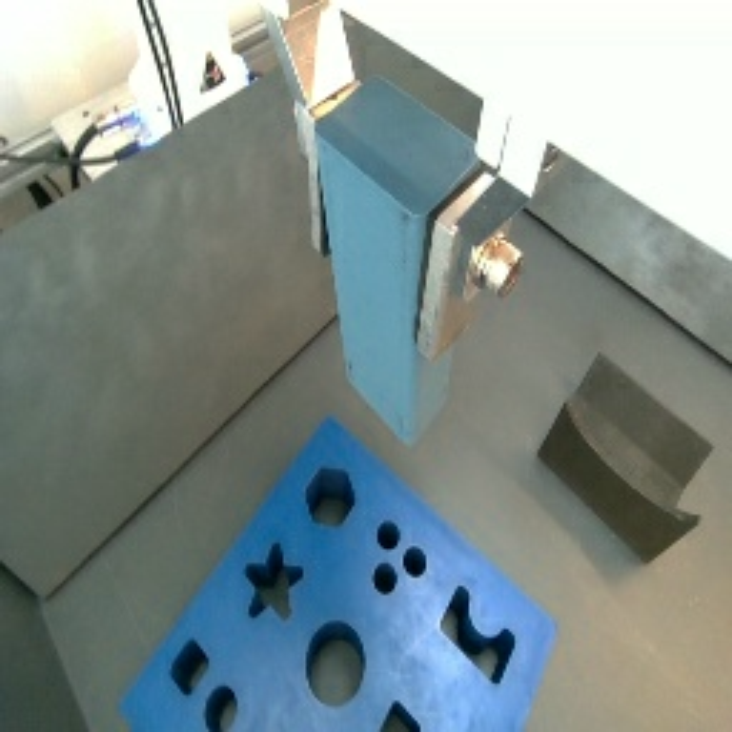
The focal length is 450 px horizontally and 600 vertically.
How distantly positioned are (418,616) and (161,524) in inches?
9.59

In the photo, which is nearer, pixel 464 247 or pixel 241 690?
pixel 464 247

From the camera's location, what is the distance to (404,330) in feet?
0.468

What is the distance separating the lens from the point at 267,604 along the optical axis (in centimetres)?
38.1

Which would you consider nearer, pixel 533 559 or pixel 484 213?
pixel 484 213

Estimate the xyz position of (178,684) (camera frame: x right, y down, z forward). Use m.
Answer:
(-0.129, 0.171, 0.321)

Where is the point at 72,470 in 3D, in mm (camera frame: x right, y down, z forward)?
(-248, 66, 386)

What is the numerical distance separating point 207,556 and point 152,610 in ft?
0.176

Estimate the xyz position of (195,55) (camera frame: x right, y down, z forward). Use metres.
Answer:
(-0.221, -0.322, 0.607)

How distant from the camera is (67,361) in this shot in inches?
14.99

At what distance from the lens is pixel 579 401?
0.464 meters

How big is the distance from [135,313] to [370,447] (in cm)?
24.1

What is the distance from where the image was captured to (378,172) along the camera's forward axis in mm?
116

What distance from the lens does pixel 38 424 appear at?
1.220ft

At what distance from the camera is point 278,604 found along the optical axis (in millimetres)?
380

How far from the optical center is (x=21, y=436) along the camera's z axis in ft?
1.201

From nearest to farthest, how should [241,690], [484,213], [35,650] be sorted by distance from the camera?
[484,213]
[241,690]
[35,650]

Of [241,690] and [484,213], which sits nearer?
[484,213]

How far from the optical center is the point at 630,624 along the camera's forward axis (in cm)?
38.0

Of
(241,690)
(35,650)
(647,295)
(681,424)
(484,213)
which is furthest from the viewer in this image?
(647,295)

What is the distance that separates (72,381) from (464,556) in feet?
1.141

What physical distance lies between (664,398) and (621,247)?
16.5 cm

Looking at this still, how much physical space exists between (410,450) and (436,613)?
0.139 metres
